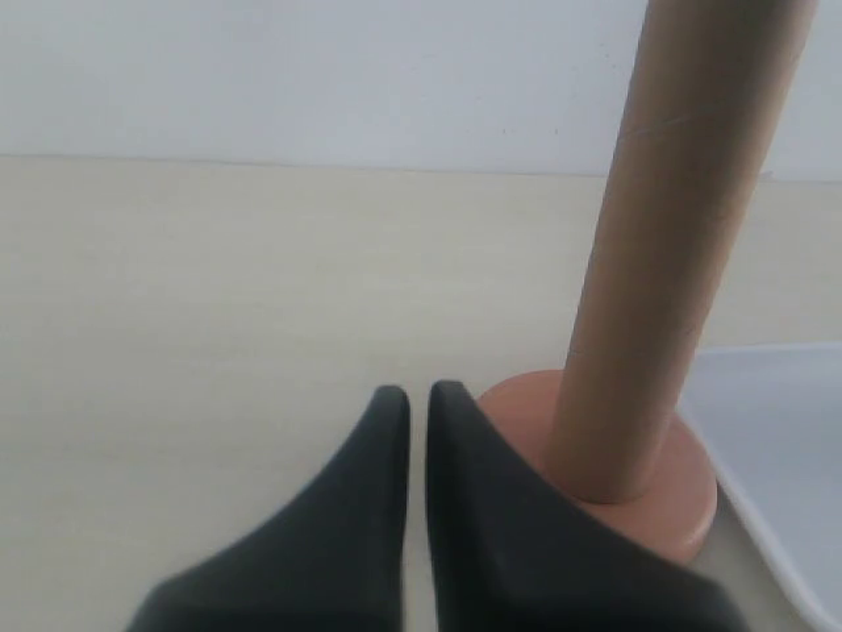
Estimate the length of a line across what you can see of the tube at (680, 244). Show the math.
Real size ≈ 4.7 cm
Edges: (599, 217), (726, 259)
Size in the image = sqrt((726 - 599)^2 + (259 - 217)^2) = 134 px
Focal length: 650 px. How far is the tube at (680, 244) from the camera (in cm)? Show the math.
Depth = focal length * real size / size in the image = 650 * 4.7 / 134 = 22.8 cm
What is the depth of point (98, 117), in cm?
68.9
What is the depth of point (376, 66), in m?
0.644
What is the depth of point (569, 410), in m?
0.296
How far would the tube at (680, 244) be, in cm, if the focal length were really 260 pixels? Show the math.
Depth = focal length * real size / size in the image = 260 * 4.7 / 134 = 9.1 cm
